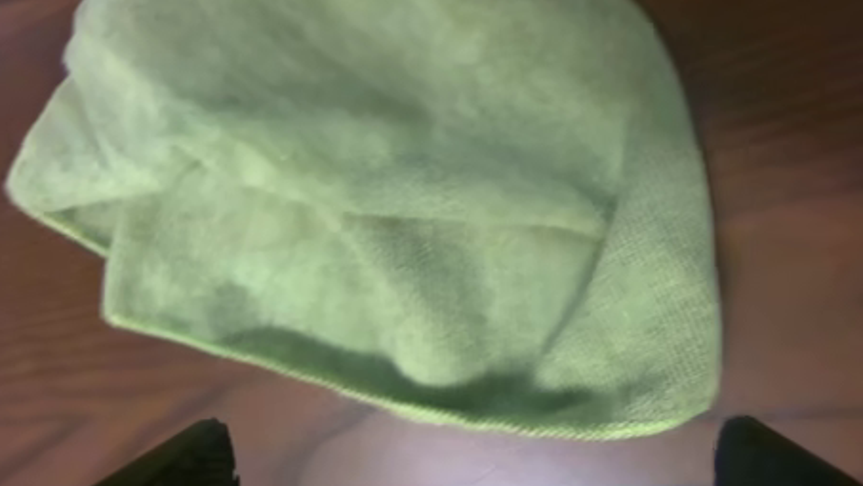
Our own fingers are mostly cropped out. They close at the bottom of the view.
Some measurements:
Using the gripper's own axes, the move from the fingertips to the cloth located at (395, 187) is 24 mm left, 2 mm up and 122 mm forward.
